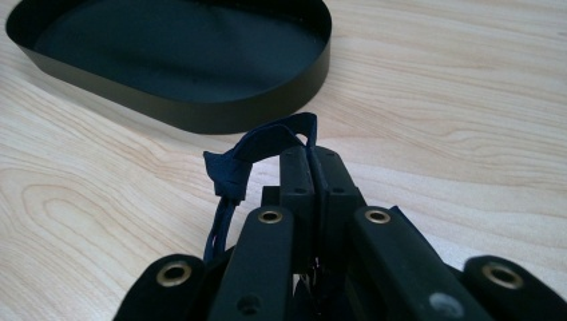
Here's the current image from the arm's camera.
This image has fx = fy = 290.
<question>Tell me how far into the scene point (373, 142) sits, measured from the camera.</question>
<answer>7.1 inches</answer>
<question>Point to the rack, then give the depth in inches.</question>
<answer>There isn't a rack in this view.</answer>
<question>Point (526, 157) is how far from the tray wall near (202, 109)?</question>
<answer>7.5 inches</answer>
